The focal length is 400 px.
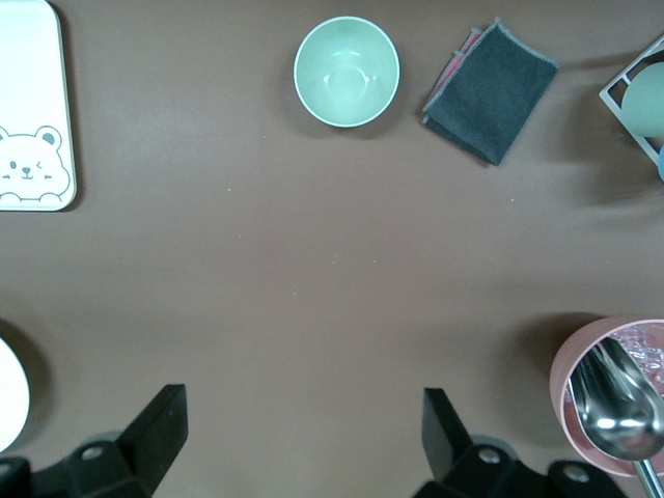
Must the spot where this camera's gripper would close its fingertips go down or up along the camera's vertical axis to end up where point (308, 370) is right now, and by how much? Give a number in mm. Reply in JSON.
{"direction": "down", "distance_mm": 110}

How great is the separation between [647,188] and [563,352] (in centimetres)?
23.9

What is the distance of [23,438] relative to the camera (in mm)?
599

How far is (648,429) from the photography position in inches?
18.63

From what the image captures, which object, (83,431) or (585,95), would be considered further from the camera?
(83,431)

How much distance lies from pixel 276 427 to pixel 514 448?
34.5 cm

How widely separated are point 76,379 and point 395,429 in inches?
18.57

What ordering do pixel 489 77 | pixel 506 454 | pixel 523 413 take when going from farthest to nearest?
pixel 523 413 > pixel 489 77 > pixel 506 454

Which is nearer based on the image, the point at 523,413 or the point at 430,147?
the point at 430,147

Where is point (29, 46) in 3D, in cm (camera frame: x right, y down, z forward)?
(-39.1, -26.2, 51.1)

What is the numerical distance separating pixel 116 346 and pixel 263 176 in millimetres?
323

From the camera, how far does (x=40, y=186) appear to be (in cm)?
53.7

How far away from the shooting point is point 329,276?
546mm

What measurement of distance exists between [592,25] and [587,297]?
0.343 meters

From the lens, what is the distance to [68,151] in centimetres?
52.9

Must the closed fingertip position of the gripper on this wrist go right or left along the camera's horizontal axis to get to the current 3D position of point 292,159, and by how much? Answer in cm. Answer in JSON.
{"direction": "left", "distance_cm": 4.5}

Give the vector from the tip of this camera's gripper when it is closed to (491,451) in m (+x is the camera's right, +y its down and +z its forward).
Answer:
(0.052, -0.007, -0.060)

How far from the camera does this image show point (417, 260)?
0.538 meters

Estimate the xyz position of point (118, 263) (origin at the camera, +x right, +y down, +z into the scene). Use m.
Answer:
(-0.299, 0.017, 0.554)

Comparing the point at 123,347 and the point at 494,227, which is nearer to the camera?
the point at 494,227

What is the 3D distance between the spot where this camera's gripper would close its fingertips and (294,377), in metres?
0.426

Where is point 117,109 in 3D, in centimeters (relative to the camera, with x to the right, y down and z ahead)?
(-28.4, -18.5, 52.2)

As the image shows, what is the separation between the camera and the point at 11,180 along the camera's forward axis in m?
0.537

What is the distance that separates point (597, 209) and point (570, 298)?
123 millimetres

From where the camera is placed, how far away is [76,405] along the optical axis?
589 millimetres

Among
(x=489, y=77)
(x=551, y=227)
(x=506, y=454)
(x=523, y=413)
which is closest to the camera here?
(x=506, y=454)

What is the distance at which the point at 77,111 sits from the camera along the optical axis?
0.524 m
